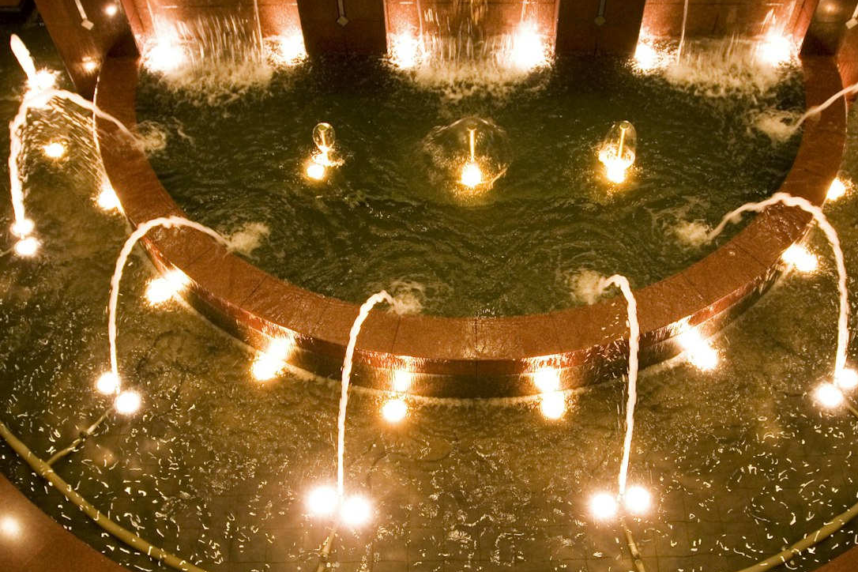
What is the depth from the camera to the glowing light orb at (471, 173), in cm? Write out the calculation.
Edge pixels: (472, 161), (472, 188)
Physical size across the view ≈ 23.8 cm
Size in the image = 188 − 161 = 27 px
Focal length ≈ 850 px
Depth = focal length × physical size ÷ size in the image = 850 × 23.8 ÷ 27 = 749.3 cm
